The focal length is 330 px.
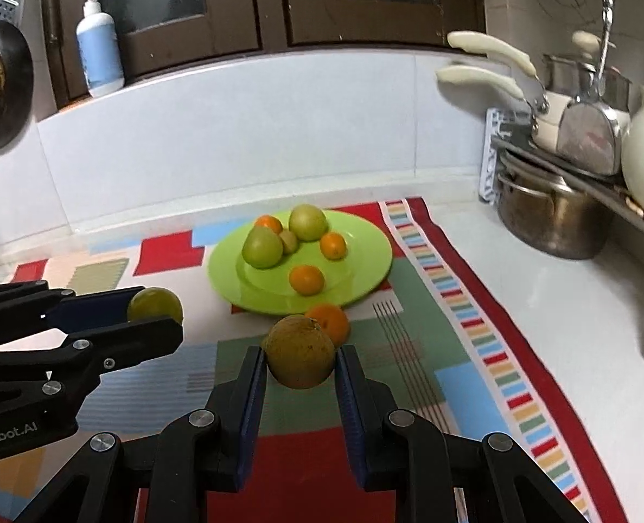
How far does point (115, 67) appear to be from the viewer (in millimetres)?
359

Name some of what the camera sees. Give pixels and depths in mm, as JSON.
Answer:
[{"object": "brownish round fruit", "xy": [299, 352], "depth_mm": 109}, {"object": "soap bottle", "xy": [99, 50], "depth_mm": 326}, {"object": "lime-green plate", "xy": [366, 261], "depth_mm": 389}]

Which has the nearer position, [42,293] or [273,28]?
[42,293]

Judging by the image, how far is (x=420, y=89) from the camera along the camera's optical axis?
0.444 m

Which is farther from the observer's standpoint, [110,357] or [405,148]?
[405,148]

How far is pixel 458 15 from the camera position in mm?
432

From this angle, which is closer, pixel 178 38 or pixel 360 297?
pixel 360 297

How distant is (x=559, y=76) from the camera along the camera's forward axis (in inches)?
12.47

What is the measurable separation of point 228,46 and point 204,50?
0.038m

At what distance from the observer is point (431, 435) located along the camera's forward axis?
0.069 m

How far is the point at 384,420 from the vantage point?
3.00 inches

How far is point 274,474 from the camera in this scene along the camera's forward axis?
0.199 metres

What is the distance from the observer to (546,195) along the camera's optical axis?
0.355 metres

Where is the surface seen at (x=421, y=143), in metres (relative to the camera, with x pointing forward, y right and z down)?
(0.495, 0.161, -0.187)

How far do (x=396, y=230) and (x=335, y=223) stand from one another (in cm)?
8.8

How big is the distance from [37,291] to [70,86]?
18.91 inches

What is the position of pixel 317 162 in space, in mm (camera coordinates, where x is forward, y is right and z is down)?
(486, -5, -149)

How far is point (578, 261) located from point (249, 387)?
494 millimetres
